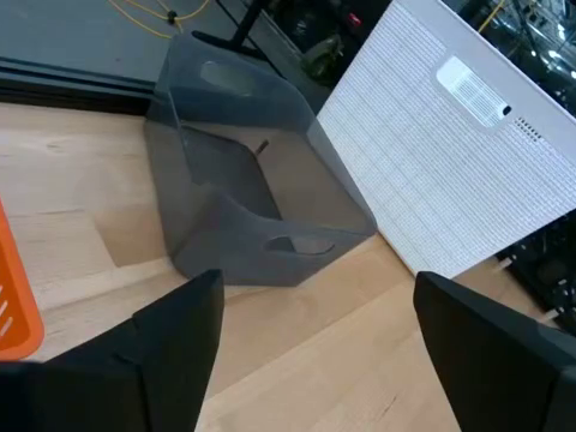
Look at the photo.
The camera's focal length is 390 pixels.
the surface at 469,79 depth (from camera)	371 mm.
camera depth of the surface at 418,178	422 mm.
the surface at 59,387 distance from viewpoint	39 mm.
